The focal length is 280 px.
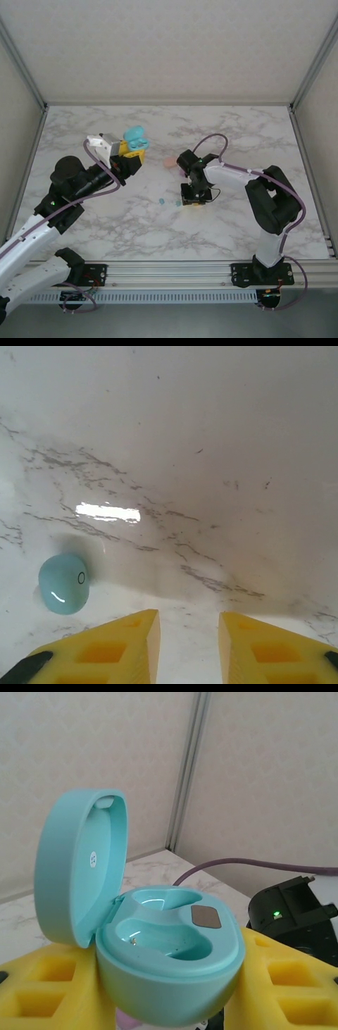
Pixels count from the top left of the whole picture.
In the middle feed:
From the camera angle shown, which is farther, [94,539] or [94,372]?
[94,539]

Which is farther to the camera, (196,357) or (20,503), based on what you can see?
(20,503)

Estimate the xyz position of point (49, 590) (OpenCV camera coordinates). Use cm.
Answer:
(-3.9, 2.5, 9.3)

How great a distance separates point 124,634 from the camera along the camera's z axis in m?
0.073

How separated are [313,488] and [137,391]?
0.052m

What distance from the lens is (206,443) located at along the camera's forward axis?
72 mm

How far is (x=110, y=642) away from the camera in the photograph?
71 mm

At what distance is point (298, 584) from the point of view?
86 millimetres

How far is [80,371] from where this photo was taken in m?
0.072

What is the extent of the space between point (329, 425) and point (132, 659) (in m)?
0.071

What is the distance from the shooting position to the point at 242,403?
0.066 m

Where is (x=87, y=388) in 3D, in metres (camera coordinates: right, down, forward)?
(-0.021, -0.033, 0.073)

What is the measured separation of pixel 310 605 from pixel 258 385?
7.1cm

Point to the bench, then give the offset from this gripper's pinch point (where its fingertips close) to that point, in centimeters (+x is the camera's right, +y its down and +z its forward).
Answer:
(258, 451), offset (1.5, -5.2, -2.3)

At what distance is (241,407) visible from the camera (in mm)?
66

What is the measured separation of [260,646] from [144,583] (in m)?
0.046

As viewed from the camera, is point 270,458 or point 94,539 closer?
point 270,458

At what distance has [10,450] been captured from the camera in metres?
0.087
